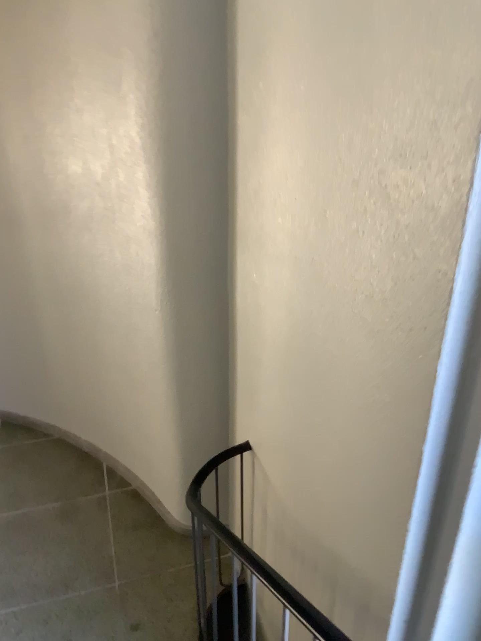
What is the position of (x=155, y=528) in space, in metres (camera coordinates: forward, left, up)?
(3.13, 0.49, -1.26)

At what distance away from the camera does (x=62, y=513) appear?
3.23 metres

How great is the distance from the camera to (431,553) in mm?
1267

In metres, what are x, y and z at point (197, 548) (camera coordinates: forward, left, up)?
(1.95, 0.15, -0.85)

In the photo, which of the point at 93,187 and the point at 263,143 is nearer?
the point at 263,143

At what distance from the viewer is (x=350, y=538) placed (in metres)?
1.51

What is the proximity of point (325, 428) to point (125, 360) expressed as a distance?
1.73 m

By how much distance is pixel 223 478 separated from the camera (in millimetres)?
2730

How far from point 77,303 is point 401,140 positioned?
2576mm

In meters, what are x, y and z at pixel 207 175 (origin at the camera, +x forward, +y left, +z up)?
(2.26, 0.13, 0.58)

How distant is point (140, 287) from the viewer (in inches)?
106

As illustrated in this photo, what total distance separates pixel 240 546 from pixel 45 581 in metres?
1.71

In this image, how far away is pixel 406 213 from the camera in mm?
1060

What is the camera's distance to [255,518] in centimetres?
250

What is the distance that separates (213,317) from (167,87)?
3.37 ft

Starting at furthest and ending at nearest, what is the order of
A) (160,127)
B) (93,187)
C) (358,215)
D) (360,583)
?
(93,187)
(160,127)
(360,583)
(358,215)

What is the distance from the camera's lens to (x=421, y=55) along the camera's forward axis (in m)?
0.96

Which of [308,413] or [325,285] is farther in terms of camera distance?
[308,413]

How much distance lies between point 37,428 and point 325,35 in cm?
355

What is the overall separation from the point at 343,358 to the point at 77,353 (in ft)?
7.97

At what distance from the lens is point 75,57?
248 cm

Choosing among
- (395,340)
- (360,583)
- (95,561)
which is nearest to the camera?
(395,340)
